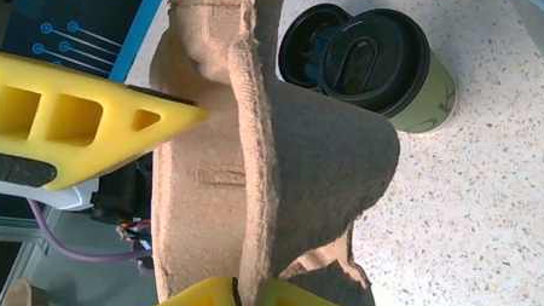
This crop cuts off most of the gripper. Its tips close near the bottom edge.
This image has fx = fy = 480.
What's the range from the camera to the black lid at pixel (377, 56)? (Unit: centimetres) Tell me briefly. I'd estimate 34.2 cm.
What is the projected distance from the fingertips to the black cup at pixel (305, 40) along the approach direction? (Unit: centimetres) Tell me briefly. Something like 41.6 cm.
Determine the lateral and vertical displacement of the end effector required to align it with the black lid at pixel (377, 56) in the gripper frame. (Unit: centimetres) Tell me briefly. It's 9.6 cm to the right and 3.3 cm down.
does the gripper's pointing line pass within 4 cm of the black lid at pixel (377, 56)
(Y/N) N
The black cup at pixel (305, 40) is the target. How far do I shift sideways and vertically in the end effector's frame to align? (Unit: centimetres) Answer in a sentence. It's 6.4 cm to the right and 6.6 cm down in the gripper's frame.
